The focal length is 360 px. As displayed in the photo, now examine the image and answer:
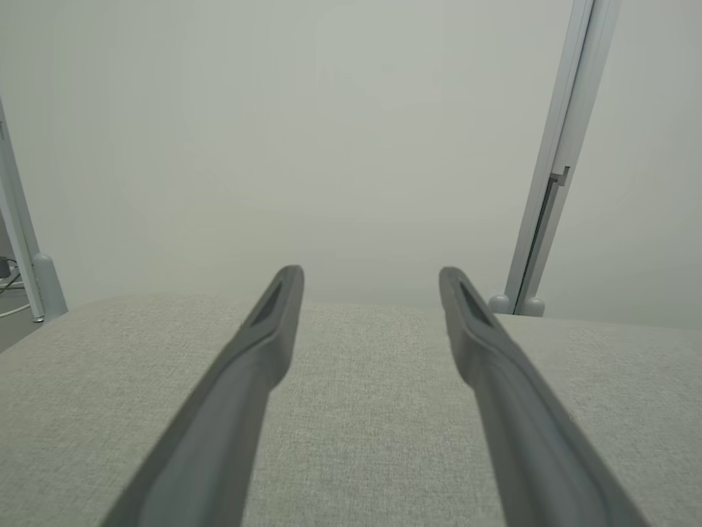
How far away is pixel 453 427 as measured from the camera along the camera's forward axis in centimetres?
25.4

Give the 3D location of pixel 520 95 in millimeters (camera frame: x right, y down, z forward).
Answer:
(274, -273, 550)

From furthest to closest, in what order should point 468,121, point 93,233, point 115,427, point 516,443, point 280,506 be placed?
point 93,233
point 468,121
point 115,427
point 280,506
point 516,443

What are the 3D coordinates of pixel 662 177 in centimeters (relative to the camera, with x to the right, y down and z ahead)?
(54.3, -15.0, 56.7)

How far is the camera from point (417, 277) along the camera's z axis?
0.708m

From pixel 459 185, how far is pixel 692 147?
397 millimetres

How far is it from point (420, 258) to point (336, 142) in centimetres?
26.7

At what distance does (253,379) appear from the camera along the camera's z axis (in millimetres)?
73

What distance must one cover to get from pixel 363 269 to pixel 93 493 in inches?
21.44

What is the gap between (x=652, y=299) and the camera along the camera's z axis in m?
0.662

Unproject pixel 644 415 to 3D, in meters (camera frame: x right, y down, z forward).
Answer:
(0.231, 0.120, 0.261)

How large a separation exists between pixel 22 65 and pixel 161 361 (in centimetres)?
66.8

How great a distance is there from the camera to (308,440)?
0.815 ft

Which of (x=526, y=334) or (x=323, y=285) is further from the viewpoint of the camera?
(x=323, y=285)

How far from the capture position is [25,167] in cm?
71.6

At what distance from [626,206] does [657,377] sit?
416 millimetres

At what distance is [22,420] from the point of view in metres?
0.268

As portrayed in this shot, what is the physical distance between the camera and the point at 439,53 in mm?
542

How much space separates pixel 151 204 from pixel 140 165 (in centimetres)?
7.6

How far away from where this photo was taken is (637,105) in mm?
529

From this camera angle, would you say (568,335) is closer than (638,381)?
No

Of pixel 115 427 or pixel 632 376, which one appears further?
pixel 632 376

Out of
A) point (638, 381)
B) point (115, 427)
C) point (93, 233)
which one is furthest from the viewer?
point (93, 233)
